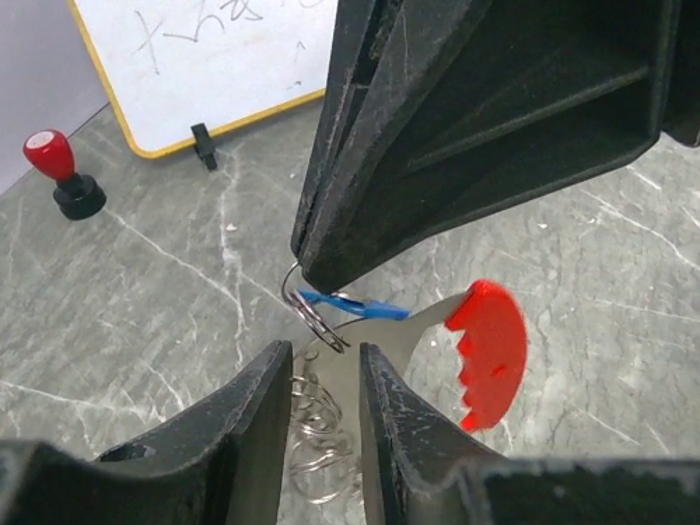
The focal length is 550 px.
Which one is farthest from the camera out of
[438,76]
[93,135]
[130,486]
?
[93,135]

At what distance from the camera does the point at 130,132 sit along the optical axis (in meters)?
0.508

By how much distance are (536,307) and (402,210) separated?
0.913ft

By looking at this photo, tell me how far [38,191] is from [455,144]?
547 mm

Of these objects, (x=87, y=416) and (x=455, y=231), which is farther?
(x=455, y=231)

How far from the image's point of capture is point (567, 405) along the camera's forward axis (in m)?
0.321

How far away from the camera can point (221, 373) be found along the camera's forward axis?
371 millimetres

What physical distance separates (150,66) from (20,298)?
242 millimetres

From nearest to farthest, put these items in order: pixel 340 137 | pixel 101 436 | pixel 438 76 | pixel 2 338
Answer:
pixel 438 76, pixel 340 137, pixel 101 436, pixel 2 338

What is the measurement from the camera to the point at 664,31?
9.1cm

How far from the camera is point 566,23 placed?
0.332 feet

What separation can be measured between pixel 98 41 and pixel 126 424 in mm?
367

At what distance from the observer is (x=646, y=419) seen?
309 millimetres

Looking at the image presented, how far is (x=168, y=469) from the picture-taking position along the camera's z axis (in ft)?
0.222

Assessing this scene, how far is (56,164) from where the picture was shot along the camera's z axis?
0.464 m

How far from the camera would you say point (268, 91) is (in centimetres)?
53.2

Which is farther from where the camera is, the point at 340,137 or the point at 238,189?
the point at 238,189

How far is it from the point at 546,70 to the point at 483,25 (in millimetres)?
18

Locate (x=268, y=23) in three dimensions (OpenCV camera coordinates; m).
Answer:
(-0.080, -0.233, 0.546)

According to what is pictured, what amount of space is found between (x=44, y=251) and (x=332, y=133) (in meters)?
0.457

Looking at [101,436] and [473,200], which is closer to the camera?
[473,200]

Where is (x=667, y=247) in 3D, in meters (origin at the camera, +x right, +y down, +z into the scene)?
(0.225, -0.011, 0.389)

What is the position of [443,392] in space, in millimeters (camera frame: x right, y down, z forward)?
(58, 81, 339)
